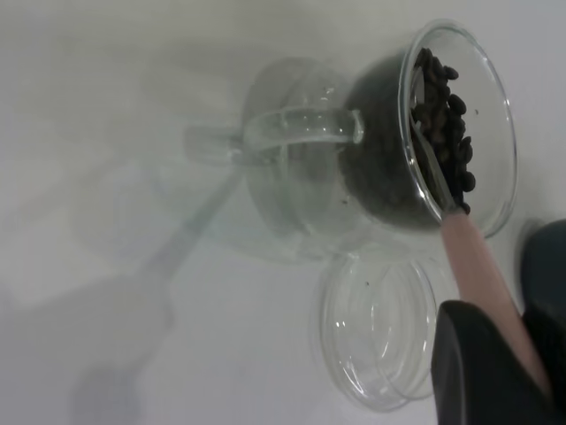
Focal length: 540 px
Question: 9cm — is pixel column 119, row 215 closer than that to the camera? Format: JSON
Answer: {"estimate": false}

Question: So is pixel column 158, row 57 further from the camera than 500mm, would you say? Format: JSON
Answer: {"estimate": false}

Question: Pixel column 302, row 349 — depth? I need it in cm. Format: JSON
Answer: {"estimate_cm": 26.5}

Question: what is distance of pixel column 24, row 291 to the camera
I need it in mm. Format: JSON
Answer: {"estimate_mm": 183}

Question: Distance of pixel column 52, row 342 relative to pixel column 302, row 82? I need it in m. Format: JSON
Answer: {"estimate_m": 0.173}

